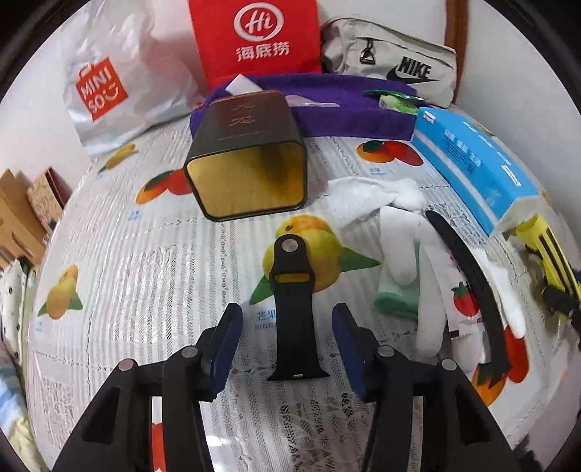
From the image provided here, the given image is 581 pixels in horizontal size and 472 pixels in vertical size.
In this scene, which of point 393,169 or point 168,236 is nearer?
point 168,236

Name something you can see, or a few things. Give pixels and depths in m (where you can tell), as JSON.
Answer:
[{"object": "dark tin", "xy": [247, 153], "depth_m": 0.125}, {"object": "white Miniso bag", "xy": [109, 80]}, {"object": "short black watch strap", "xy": [293, 316], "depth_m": 0.124}, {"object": "longer black strap", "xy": [485, 293]}, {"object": "purple towel", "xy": [345, 105]}, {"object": "red paper bag", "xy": [258, 40]}]

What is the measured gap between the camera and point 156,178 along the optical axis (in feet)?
0.71

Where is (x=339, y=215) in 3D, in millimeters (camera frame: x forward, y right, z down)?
(156, 38, -27)

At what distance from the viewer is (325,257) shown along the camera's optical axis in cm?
14.8

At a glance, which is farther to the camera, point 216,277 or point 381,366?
point 216,277

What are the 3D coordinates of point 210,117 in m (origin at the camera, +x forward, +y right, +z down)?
(0.154, -0.064, -0.113)

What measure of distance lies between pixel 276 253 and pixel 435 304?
102mm

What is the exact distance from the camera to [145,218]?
181 mm

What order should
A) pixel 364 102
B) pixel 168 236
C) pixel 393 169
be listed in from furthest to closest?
pixel 364 102
pixel 393 169
pixel 168 236

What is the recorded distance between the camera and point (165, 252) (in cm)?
15.8

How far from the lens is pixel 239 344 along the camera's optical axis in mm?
118

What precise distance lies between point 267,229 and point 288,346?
0.282 ft

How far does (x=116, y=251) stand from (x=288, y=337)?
0.17 meters

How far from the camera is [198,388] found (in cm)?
6.2

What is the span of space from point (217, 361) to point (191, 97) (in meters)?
0.42

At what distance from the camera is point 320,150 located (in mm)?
219

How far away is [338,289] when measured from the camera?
0.13m
